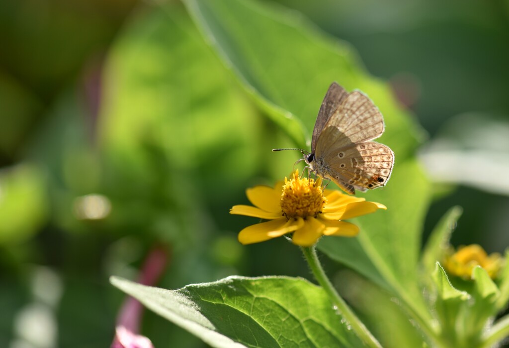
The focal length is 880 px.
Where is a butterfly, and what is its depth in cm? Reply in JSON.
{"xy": [349, 142], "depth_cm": 15.0}
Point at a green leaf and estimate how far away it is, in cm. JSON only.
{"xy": [249, 311], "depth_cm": 13.0}
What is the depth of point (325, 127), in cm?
14.9
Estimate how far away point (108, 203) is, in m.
0.218
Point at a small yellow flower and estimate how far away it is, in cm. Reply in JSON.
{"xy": [301, 211], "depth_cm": 14.0}
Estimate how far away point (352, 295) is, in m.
0.192
